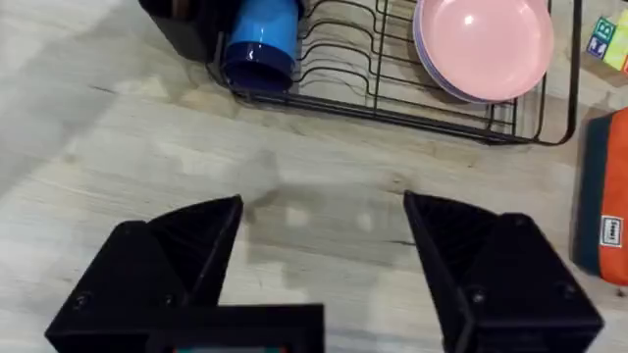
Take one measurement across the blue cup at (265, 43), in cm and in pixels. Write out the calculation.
True span ≈ 6.5 cm
Edge pixels: (229, 41), (295, 46)
Span in pixels = √((295 − 229)² + (46 − 41)²) = 66 px
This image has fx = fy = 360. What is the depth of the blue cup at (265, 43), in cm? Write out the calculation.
Distance from the camera = focal length × true span / span in pixels = 360 × 6.5 / 66 = 35.5 cm
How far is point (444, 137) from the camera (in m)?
0.459
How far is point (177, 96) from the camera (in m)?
0.416
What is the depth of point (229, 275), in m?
0.406
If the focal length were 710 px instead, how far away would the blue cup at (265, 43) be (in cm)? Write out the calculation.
Distance from the camera = focal length × true span / span in pixels = 710 × 6.5 / 66 = 69.9 cm
